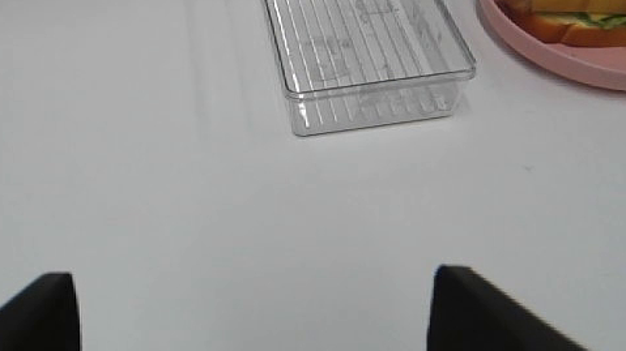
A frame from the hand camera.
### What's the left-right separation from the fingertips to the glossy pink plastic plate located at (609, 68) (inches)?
Something like 10.4 in right.

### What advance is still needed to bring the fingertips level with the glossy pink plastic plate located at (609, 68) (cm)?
Close to 35.2 cm.

